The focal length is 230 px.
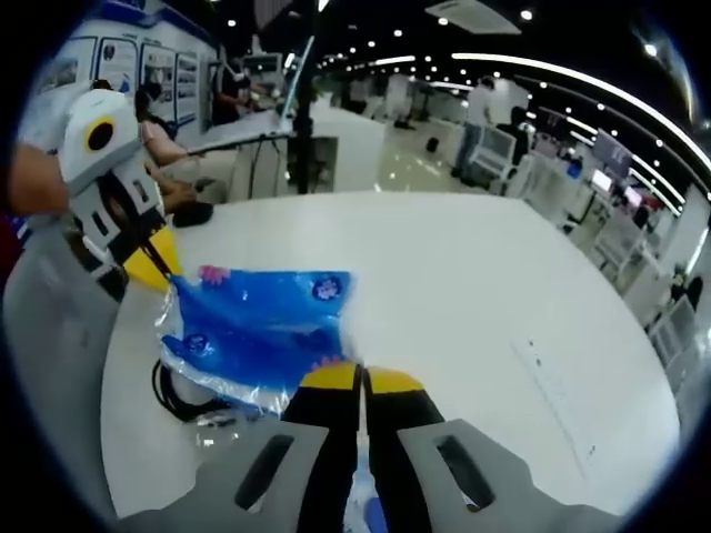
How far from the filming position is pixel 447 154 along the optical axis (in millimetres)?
3842

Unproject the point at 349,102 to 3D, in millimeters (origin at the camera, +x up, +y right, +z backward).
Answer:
(3471, -241, -4292)

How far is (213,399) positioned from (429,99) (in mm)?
5839

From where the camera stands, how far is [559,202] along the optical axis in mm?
2057

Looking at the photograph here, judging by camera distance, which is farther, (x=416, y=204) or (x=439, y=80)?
(x=439, y=80)

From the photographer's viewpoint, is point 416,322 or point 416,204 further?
point 416,204

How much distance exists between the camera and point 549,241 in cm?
54.8

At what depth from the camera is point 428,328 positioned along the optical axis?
0.942 ft

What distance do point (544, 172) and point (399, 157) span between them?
7.699ft

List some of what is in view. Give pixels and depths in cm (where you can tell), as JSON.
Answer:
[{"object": "black cable coil", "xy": [173, 396]}, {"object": "wide white tabletop", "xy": [488, 300], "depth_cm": 33.5}]

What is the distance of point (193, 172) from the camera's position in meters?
1.037

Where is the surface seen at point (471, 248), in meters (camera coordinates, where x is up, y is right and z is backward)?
(0.028, 0.226, -0.443)

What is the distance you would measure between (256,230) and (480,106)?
3397 mm

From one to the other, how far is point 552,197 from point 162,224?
328.5 centimetres

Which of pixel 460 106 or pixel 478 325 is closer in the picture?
pixel 478 325

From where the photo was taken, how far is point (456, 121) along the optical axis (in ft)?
13.076

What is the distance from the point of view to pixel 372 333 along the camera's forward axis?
0.896 ft

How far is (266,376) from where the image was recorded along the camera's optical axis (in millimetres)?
137
